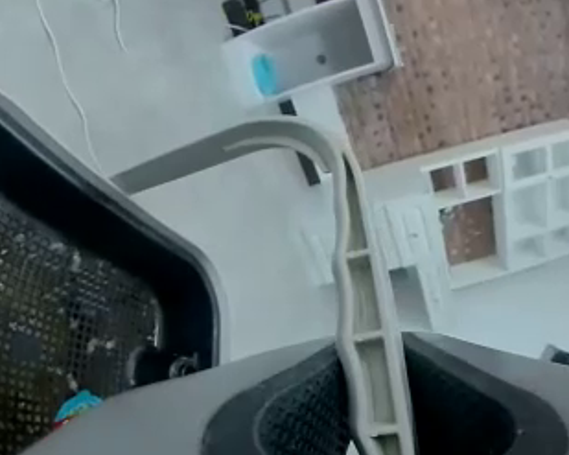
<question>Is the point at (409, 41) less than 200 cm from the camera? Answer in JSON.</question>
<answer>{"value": true}</answer>
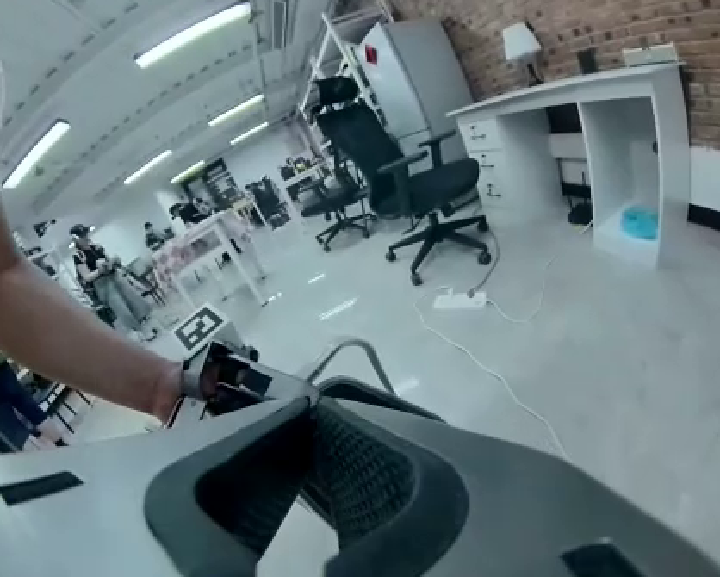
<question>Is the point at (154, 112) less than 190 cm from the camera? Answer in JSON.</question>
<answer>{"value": false}</answer>
